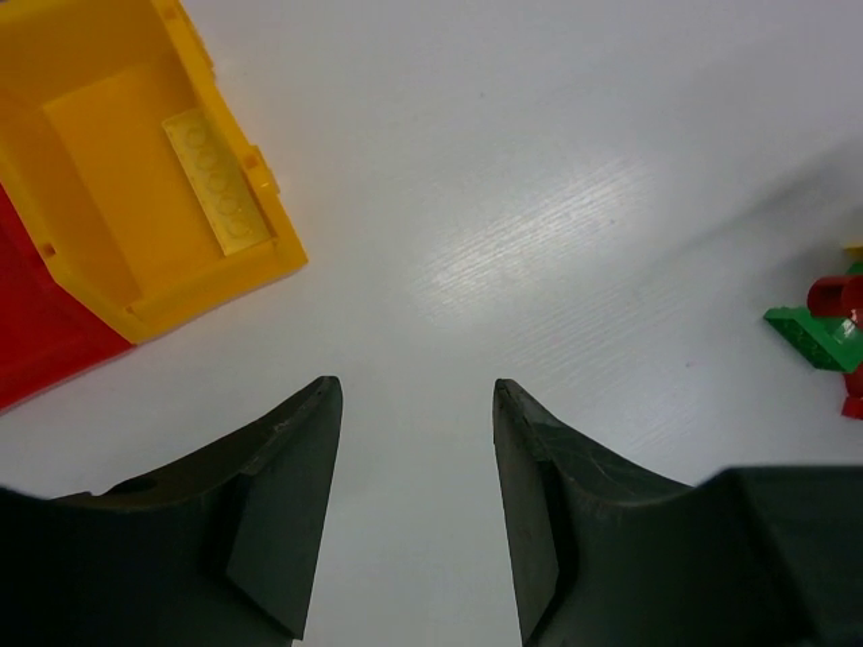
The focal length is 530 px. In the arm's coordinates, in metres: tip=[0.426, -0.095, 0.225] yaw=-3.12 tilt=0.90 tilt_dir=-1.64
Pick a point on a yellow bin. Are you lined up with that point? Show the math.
Yellow bin: pixel (139, 188)
Going straight down, the gripper lands at: (390, 358)
Gap right in the image ≈ -0.162 m
Gap up in the image ≈ 0.112 m
Image right, in the arm's axes = (cos(yaw), sin(yaw)) = (cos(-3.12), sin(-3.12)) = (-1.000, -0.022)
Image up, in the arm's axes = (-sin(yaw), cos(yaw)) = (0.022, -1.000)
Move = gap right × image right + gap up × image up = -0.162 × (-1.000, -0.022) + 0.112 × (0.022, -1.000) = (0.164, -0.108) m
Goal = tip + move = (0.426, -0.095) + (0.164, -0.108) = (0.590, -0.203) m
Length of the move = √(0.164² + (-0.108)²) = 0.196 m
Lined up (within 0.02 m)? 0.196 ≥ 0.02, so no
